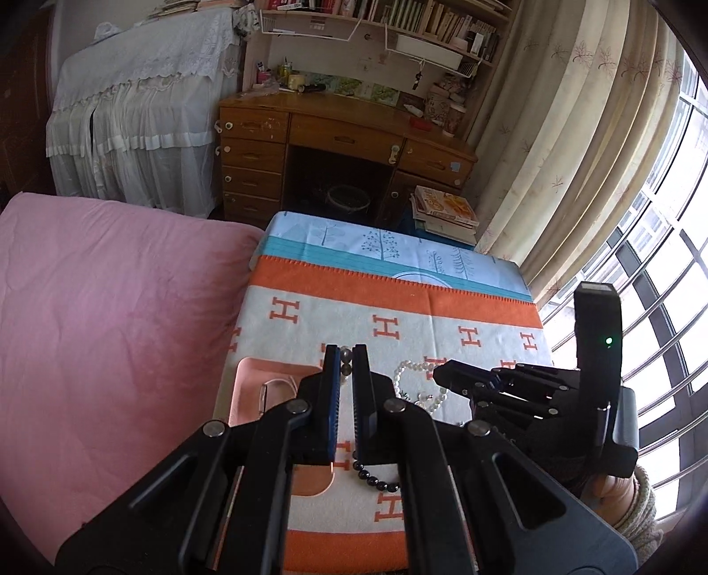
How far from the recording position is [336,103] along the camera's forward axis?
1.163 m

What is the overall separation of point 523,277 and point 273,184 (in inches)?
46.10

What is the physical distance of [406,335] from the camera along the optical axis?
477 mm

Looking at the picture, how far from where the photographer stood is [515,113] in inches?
31.84

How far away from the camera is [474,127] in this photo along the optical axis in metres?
1.109

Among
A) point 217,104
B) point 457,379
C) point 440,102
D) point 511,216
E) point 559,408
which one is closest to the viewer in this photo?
point 559,408

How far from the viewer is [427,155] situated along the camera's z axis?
3.559 ft

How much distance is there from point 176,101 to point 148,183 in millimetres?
532

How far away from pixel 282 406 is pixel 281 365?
316 mm

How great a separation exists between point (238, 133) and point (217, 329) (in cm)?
96.0

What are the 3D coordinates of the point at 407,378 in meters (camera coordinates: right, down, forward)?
(0.100, 0.169, 0.422)

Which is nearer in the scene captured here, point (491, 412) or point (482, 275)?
point (491, 412)

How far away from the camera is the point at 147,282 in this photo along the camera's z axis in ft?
1.835

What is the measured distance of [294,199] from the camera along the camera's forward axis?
1.461m

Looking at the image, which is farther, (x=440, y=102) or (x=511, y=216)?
(x=440, y=102)

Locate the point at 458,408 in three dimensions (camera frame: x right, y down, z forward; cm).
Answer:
(19.1, 22.4, 39.8)

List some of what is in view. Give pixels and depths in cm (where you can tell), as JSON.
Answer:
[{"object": "wooden desk", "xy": [345, 142], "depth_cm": 108.3}, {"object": "window", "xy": [664, 266]}]

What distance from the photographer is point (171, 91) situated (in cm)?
83.6
